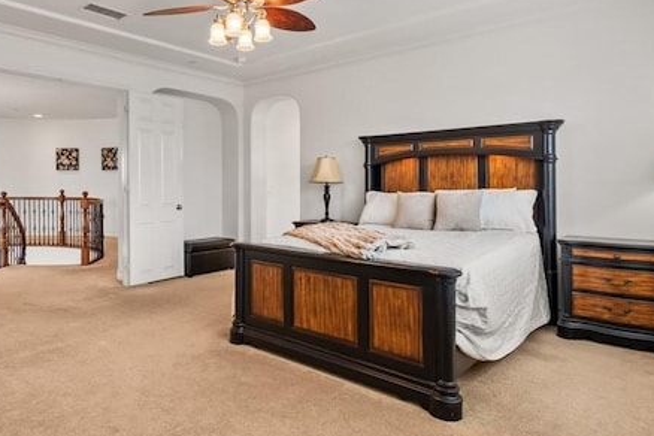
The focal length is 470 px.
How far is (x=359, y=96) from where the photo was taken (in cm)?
556

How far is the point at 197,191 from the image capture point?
678 centimetres

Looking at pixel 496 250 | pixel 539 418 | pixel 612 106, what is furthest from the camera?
pixel 612 106

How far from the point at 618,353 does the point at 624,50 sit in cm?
235

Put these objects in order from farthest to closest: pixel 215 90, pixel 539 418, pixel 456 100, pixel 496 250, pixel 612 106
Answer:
pixel 215 90, pixel 456 100, pixel 612 106, pixel 496 250, pixel 539 418

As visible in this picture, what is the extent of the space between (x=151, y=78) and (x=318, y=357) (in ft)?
13.5

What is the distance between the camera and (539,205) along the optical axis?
14.2ft

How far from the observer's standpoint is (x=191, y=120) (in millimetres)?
6649

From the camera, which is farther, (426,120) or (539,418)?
(426,120)

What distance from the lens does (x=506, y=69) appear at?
4579 mm

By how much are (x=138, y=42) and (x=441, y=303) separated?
13.2 ft

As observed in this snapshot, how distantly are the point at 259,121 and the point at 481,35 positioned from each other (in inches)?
129

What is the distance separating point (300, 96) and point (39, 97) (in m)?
5.07

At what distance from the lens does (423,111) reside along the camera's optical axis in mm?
5091

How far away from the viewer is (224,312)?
4417mm

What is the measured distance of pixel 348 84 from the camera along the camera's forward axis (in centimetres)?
563

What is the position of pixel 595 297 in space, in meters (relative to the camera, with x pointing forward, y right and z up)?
(3.85, 1.96, -0.57)

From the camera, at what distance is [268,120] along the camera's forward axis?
23.7 feet

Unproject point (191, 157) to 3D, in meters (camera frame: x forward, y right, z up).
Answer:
(6.69, -1.99, 0.89)

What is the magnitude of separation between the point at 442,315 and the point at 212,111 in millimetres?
5359

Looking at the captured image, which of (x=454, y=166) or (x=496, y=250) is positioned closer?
(x=496, y=250)

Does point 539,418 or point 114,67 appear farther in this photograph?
point 114,67

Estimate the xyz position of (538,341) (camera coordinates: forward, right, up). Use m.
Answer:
(3.88, 1.56, -0.91)
